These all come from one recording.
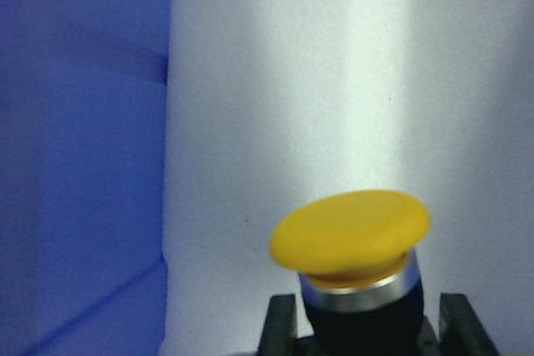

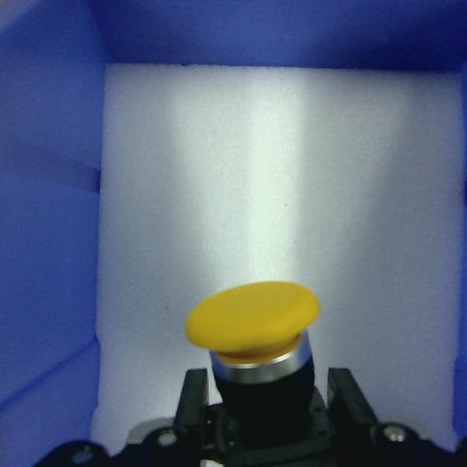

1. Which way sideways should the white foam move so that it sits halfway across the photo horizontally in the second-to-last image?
left
